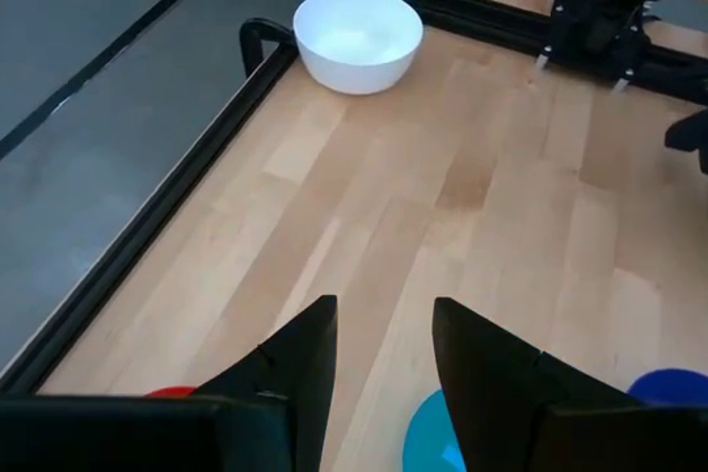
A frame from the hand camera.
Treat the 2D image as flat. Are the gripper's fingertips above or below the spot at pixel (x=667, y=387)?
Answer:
above
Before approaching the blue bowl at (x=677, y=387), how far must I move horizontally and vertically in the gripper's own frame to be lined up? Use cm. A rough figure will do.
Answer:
right 26; down 17
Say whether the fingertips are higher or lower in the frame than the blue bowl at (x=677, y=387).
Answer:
higher
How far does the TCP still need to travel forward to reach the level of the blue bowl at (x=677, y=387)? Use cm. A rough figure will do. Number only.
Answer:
18
